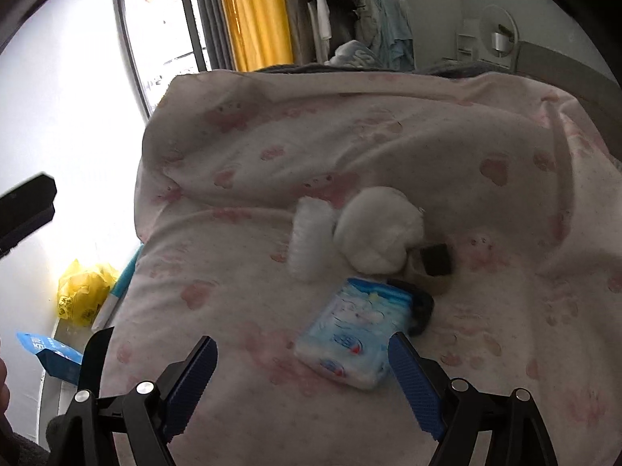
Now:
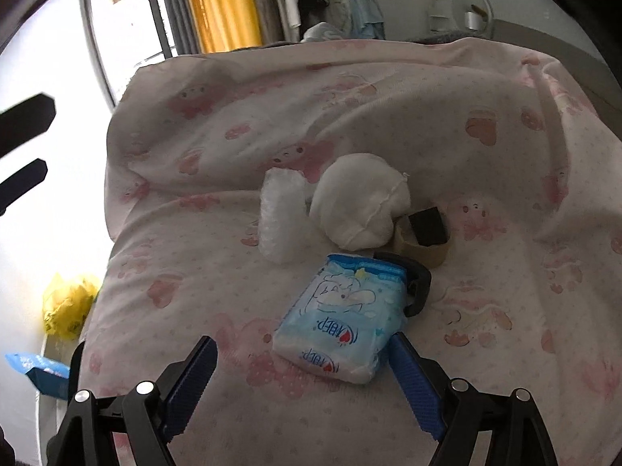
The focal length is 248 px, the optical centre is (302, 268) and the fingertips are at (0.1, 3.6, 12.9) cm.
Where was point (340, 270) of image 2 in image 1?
[356, 292]
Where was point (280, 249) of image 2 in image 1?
[306, 269]
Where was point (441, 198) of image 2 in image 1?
[452, 231]
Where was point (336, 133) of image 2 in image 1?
[363, 166]
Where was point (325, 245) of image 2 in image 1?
[345, 268]
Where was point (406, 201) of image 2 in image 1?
[419, 235]
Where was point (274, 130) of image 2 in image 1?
[306, 157]
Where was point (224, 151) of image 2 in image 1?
[259, 171]
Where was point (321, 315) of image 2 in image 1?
[337, 329]
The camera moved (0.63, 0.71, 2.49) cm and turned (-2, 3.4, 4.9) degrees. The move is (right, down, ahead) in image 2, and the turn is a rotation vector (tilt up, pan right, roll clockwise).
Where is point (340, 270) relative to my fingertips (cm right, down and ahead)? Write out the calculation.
Match in image 1: (356, 292)
Lens distortion: small
Without the rotation = (356, 292) rotated by (2, -3.4, -4.9) degrees = (342, 279)
Parallax in y = 279 − 270 = 9 px, too small to triangulate
Estimated depth ≈ 14.6 cm
Right of the camera = (x − centre x) × depth / focal length = (340 − 302) × 14.6 / 248 = 2.2 cm
Down from the camera = (y − centre y) × depth / focal length = (270 − 268) × 14.6 / 248 = 0.1 cm
From the fingertips = (right, down, depth) − fingertips = (2.2, 0.1, 14.6) − (0.1, 3.6, 12.9) = (2.1, -3.5, 1.7) cm
Between the fingers? no
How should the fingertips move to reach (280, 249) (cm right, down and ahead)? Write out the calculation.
Match in image 1: (306, 269)
Lens distortion: small
Without the rotation = (306, 269) rotated by (2, -3.4, -4.9) degrees = (291, 261)
Parallax in y = 261 − 249 = 12 px
Pixels from centre = 261 − 268 = -7 px
Depth = (focal length × move down − pixels from centre × move ahead) / parallax = (248 × 0.71 − (-7) × 2.49) / 12 = (176.08 − (-17.43)) / 12 = 193.51 / 12 = 16.1 cm
Right of the camera = (x − centre x) × depth / focal length = (280 − 302) × 16.1 / 248 = -1.4 cm
Down from the camera = (y − centre y) × depth / focal length = (249 − 268) × 16.1 / 248 = -1.2 cm
From the fingertips = (right, down, depth) − fingertips = (-1.4, -1.2, 16.1) − (0.1, 3.6, 12.9) = (-1.5, -4.8, 3.2) cm
Between the fingers? no
